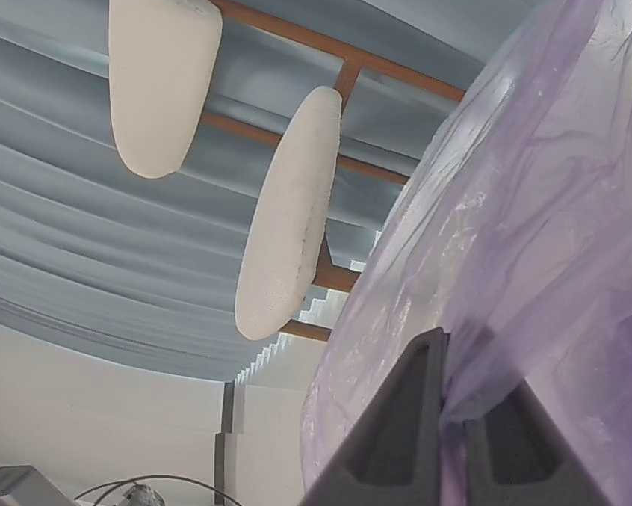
| greater camera distance (the point at column 304, row 238, the point at column 293, row 350) | the point at column 293, row 350 |
| camera-nearest of the point at column 334, row 10 and the point at column 279, row 239 | the point at column 279, row 239 |
| camera range to the point at column 447, row 1 | 50.9 centimeters |
